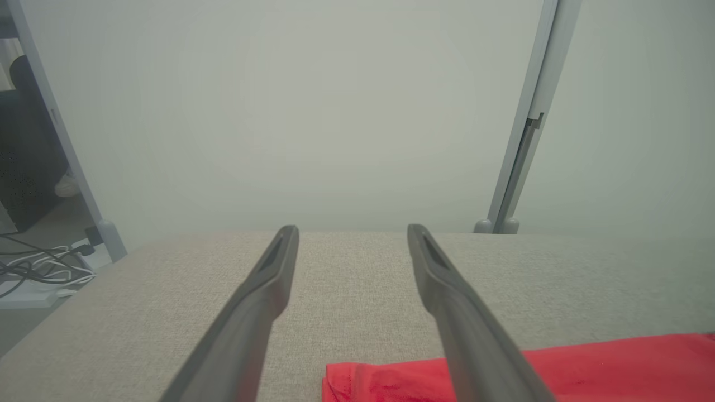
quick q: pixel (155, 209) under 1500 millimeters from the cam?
Yes.

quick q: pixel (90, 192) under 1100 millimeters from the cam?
Yes.

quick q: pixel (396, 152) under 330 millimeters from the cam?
No.

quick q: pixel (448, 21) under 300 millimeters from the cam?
No.

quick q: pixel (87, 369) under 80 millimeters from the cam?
No.

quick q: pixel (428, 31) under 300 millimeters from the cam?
No.

